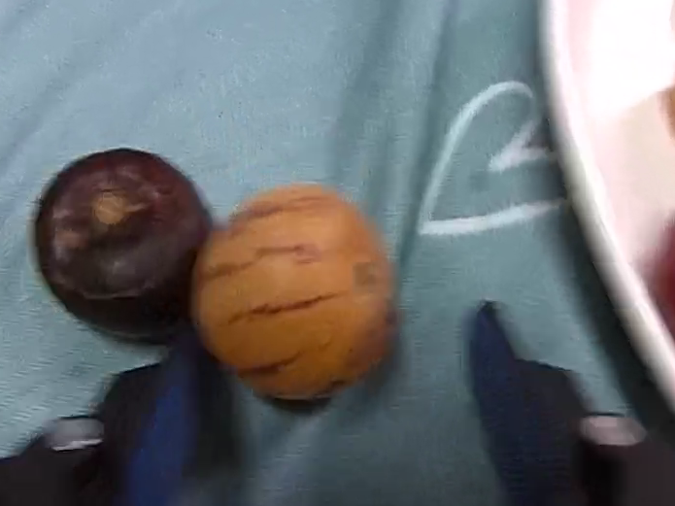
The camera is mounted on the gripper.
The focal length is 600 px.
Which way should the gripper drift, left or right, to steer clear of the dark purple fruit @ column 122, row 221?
Right.
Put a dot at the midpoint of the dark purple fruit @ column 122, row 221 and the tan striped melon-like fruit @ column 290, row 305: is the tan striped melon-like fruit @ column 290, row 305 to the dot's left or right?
Right.
